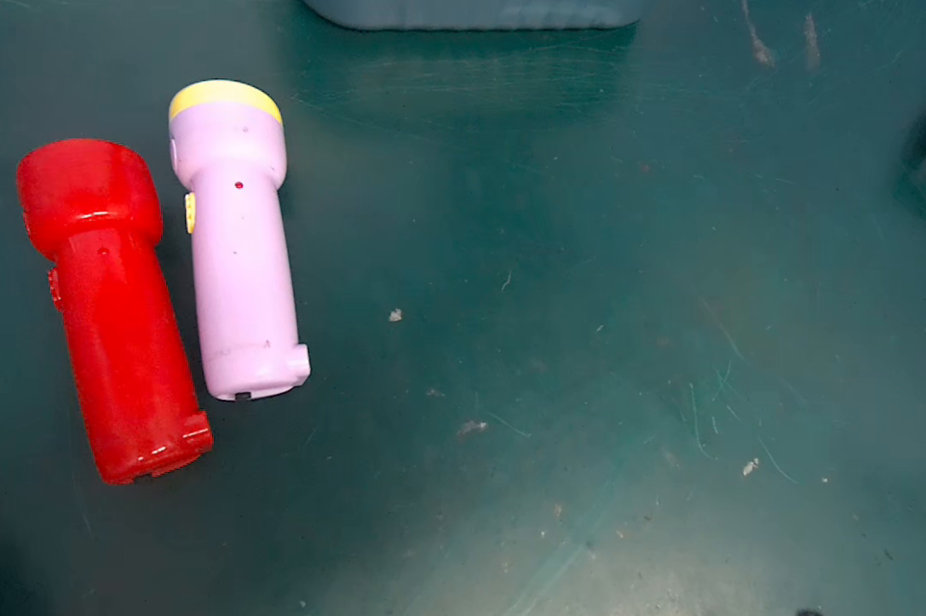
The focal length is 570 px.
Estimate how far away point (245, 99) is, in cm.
23.0
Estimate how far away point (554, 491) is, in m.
0.254
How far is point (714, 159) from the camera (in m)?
0.332
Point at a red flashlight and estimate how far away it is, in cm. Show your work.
Location: (89, 199)
Edges: (71, 139), (163, 472)
Span in the image = √((163 − 71)² + (472 − 139)²) = 345 px
Real span ≈ 11.9 cm
Depth = focal length × real span ÷ span in the image = 570 × 11.9 ÷ 345 = 19.7 cm
